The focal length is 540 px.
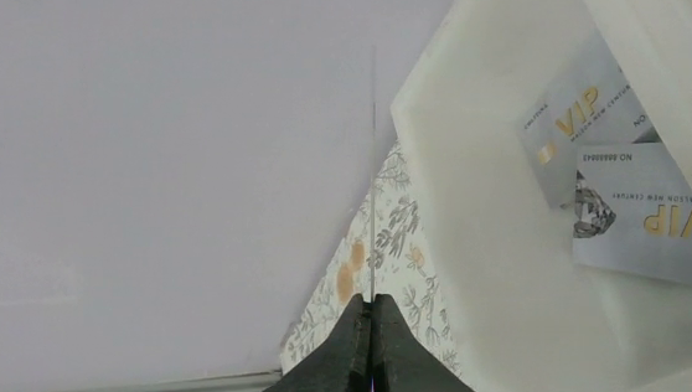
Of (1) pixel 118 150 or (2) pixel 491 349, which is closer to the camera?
(2) pixel 491 349

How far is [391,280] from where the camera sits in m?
0.425

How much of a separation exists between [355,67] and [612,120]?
19.5 centimetres

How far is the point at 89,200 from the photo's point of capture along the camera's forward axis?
1.363 feet

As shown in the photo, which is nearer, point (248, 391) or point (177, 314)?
point (177, 314)

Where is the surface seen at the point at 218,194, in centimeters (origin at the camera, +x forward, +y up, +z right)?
(44.4, 0.1, -10.3)

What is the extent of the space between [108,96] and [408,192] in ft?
0.699

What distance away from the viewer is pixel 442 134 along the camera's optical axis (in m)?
0.254

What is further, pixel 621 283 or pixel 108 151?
pixel 108 151

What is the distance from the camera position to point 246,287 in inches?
22.09

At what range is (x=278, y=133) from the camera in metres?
0.409

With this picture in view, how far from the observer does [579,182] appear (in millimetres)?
241

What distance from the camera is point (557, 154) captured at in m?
0.256

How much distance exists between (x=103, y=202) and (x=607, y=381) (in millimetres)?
367

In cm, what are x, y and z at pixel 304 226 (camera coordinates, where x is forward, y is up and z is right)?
(50.4, -2.9, -3.8)

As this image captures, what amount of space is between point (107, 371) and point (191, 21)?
18.42 inches

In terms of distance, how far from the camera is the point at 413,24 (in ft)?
1.195

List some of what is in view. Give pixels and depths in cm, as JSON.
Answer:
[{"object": "white tray", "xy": [442, 225], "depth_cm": 22.5}, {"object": "credit card", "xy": [373, 187], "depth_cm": 46.0}]
